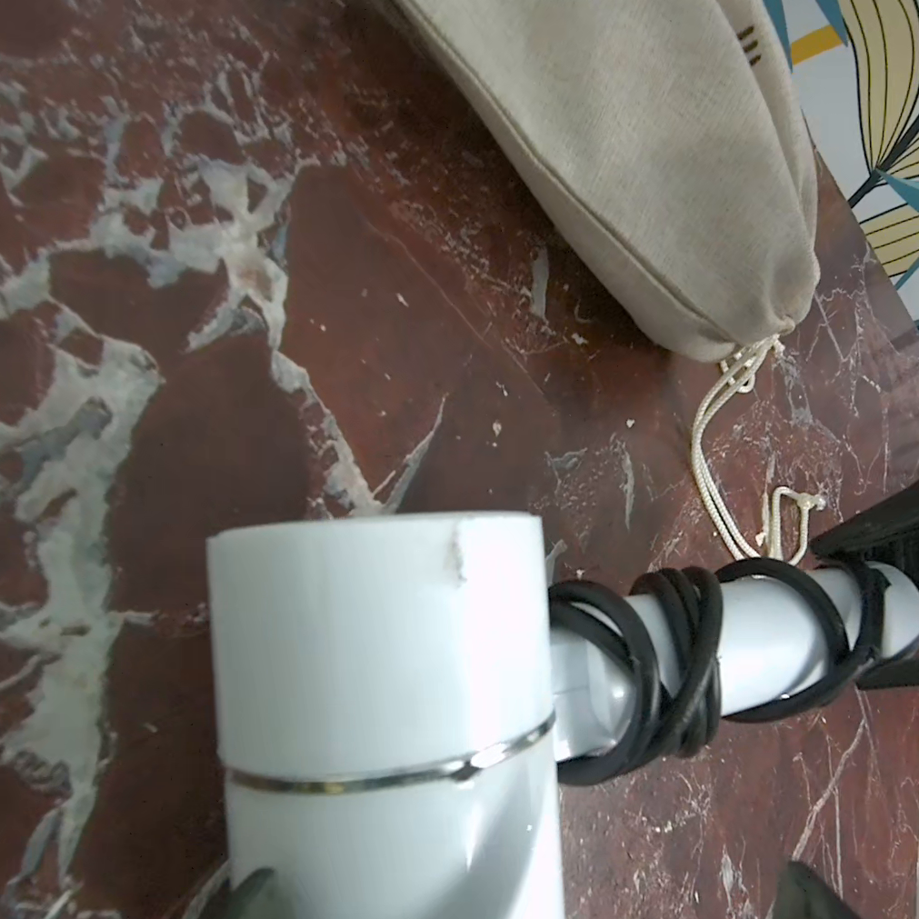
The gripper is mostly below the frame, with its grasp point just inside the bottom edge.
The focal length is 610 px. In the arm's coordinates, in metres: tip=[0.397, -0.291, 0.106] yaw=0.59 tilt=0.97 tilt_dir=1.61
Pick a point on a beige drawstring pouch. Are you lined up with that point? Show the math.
Beige drawstring pouch: pixel (635, 100)
Where the gripper would land, going straight down: (505, 882)
Gap right in the picture ≈ 0.062 m
Gap up in the picture ≈ 0.221 m
Picture right, in the arm's axes = (cos(yaw), sin(yaw)) = (cos(0.59), sin(0.59)) = (0.831, 0.556)
Picture up, in the arm's axes = (-sin(yaw), cos(yaw)) = (-0.556, 0.831)
Move = gap right × picture right + gap up × picture up = 0.062 × (0.831, 0.556) + 0.221 × (-0.556, 0.831) = (-0.071, 0.218) m
Target = tip + move = (0.397, -0.291) + (-0.071, 0.218) = (0.326, -0.073) m
Distance to move = √((-0.071)² + 0.218²) = 0.229 m
Lined up (within 0.02 m)? 0.229 ≥ 0.02, so no
